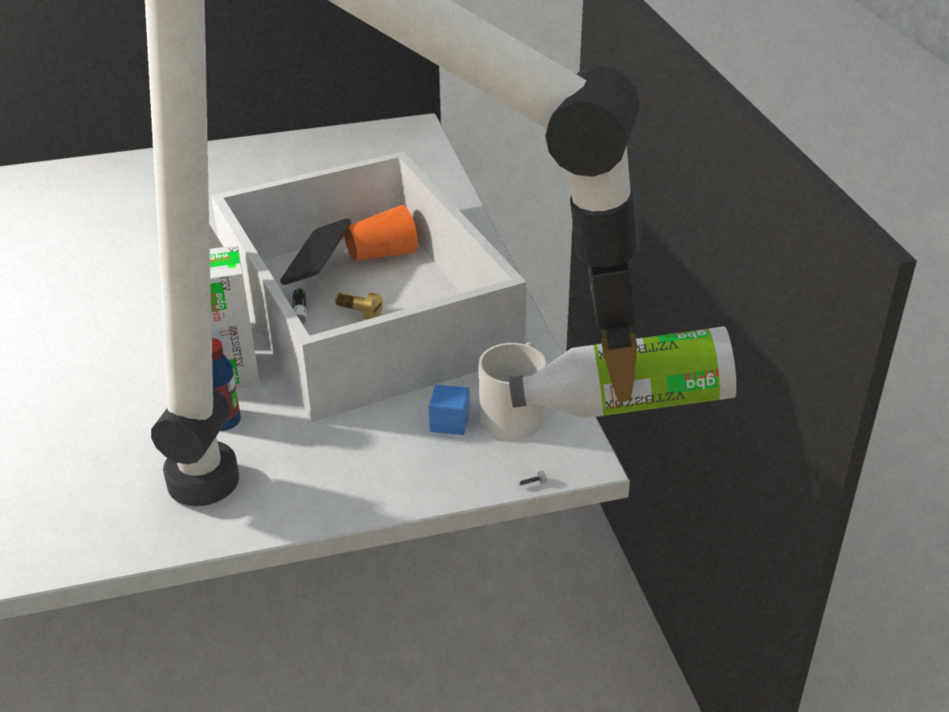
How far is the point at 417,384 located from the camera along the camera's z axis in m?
1.479

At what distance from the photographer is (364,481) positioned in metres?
1.348

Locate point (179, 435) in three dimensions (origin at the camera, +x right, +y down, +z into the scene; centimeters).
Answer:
(-32.3, 8.7, 125.8)

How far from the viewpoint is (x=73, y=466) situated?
1.374m

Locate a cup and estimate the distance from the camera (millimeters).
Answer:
[383, 235], 1678 millimeters

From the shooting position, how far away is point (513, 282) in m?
1.462

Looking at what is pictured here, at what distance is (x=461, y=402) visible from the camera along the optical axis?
1395 mm

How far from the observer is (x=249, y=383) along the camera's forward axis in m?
1.490

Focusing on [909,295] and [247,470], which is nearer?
[247,470]

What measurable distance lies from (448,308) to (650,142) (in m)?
0.626

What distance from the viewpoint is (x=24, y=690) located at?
2141 mm

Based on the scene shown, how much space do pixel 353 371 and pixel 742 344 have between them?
589 mm

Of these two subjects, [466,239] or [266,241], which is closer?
[466,239]

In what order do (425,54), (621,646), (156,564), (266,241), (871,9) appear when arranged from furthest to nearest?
(871,9) > (621,646) > (266,241) > (156,564) > (425,54)

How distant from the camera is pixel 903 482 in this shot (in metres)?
2.555

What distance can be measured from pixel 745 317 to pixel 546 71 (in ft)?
2.724

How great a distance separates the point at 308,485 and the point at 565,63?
335.5cm

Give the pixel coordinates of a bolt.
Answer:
(538, 478)

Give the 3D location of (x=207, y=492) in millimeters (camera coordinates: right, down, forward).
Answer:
(-303, 155, 1304)
